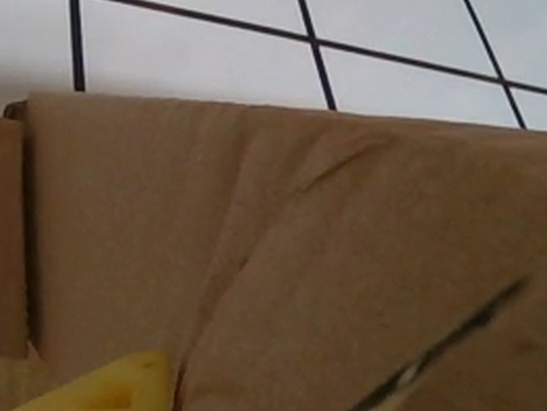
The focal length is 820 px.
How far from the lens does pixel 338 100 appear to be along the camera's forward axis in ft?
1.035

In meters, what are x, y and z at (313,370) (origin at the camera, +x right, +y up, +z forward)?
(0.003, -0.013, 0.070)

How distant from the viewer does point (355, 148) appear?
0.072 meters

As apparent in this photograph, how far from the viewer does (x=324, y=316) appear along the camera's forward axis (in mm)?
70

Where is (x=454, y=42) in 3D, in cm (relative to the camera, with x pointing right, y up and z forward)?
(8.1, 7.3, 37.6)

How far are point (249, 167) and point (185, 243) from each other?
0.019 m

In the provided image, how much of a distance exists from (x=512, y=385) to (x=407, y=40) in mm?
321

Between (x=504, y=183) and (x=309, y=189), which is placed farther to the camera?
(x=309, y=189)

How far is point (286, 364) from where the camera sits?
0.241 feet

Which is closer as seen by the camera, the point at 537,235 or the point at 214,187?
the point at 537,235

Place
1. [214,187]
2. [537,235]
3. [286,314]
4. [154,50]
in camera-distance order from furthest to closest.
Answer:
[154,50]
[214,187]
[286,314]
[537,235]

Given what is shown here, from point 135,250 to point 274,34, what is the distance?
0.697ft

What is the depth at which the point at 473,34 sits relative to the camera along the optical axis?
38.8 centimetres

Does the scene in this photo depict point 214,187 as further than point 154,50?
No

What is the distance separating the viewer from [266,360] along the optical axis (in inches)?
3.00

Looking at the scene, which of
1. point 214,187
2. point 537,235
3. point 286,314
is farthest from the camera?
point 214,187

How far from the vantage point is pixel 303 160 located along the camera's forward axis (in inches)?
3.15

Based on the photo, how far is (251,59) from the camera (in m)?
0.304

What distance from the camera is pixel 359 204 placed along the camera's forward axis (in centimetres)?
7.0

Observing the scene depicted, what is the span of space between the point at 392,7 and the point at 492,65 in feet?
0.174

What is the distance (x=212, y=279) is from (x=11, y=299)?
3.13 inches

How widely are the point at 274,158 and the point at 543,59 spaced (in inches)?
13.80

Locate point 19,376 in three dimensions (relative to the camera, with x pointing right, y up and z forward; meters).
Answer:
(-0.046, -0.031, 0.149)
